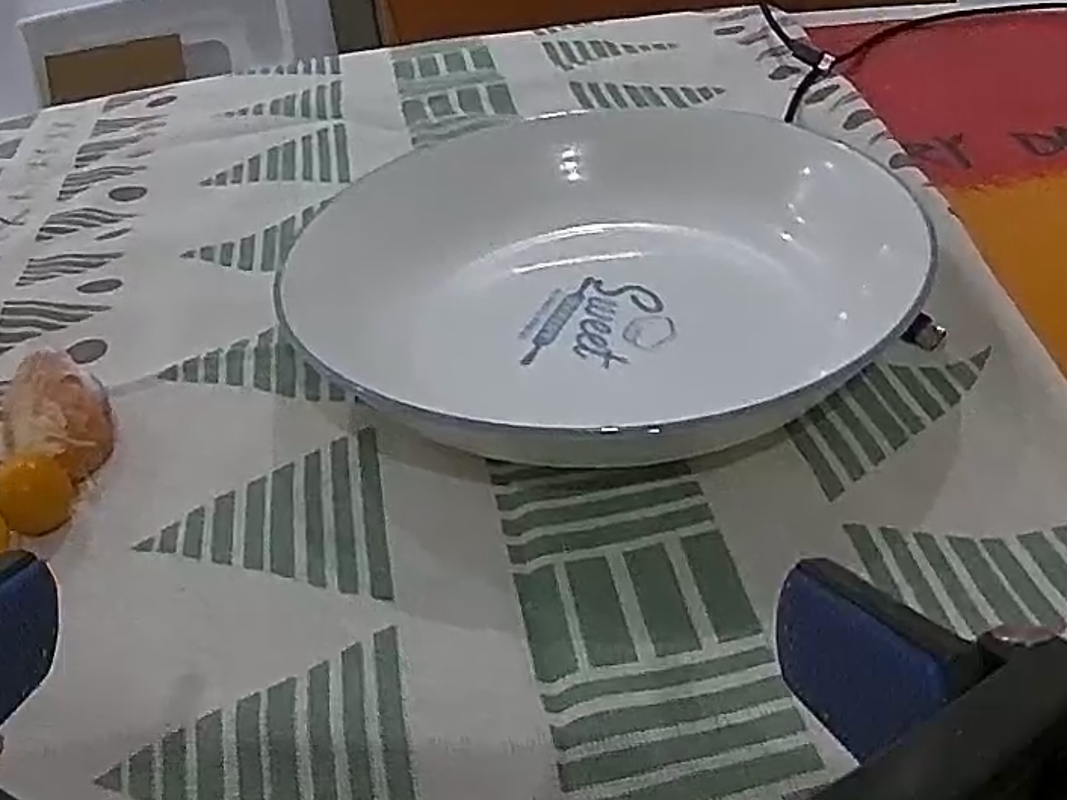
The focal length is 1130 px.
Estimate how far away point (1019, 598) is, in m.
0.241
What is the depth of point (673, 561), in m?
0.280
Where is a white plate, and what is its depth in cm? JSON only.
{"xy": [569, 288], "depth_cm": 39.8}
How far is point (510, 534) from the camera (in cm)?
30.0
